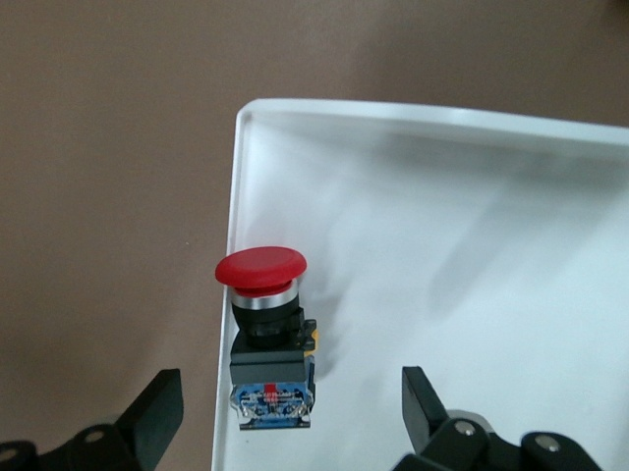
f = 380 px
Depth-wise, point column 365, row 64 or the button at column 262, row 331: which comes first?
button at column 262, row 331

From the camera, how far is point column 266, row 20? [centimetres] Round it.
29

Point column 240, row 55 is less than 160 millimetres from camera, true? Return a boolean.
false

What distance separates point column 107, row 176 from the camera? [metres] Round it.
0.32

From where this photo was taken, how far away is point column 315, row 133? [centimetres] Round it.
24

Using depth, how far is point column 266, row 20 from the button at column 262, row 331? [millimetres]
235

